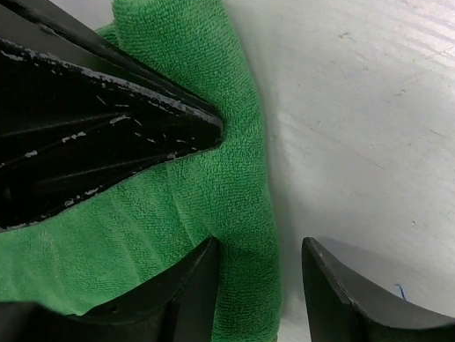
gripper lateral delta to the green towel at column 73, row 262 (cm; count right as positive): -11.1
